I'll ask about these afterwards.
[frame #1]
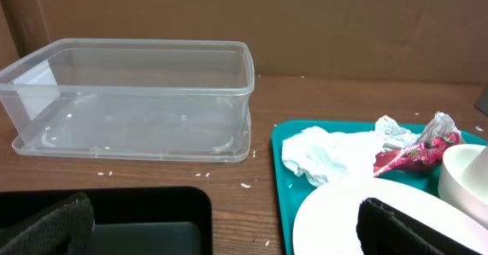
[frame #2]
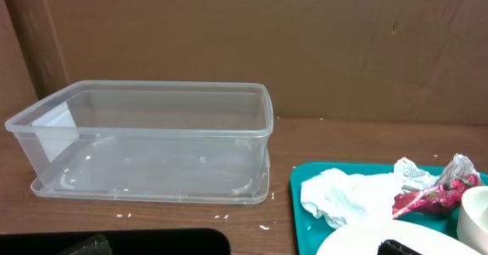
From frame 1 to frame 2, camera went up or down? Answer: up
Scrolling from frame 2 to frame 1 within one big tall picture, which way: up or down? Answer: down
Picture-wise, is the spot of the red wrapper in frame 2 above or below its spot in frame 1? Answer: below
